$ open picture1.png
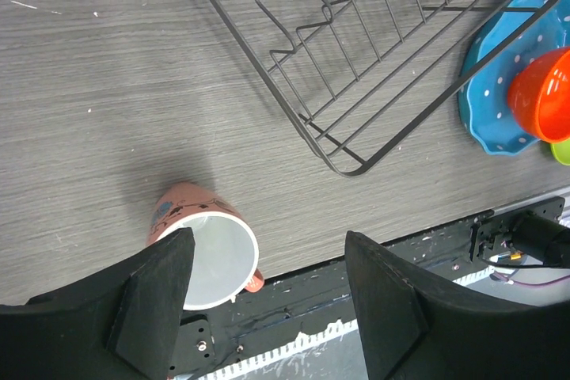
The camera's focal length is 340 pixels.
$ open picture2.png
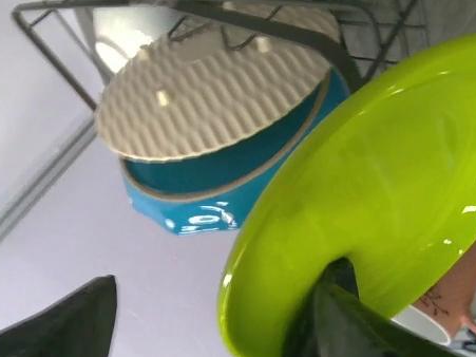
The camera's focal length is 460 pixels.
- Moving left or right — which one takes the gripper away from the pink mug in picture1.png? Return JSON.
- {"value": "right"}
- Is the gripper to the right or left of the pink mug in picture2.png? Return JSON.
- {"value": "left"}
